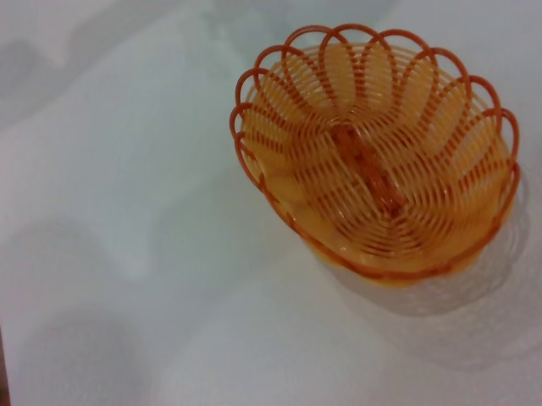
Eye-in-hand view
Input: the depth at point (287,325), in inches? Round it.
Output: 11 inches
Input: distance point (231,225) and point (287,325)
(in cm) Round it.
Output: 8 centimeters
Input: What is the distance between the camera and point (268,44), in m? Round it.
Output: 0.42 meters
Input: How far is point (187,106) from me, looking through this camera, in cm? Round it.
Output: 39 centimeters
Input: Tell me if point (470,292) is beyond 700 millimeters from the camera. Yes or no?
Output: no
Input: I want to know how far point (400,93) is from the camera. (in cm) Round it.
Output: 33 centimeters
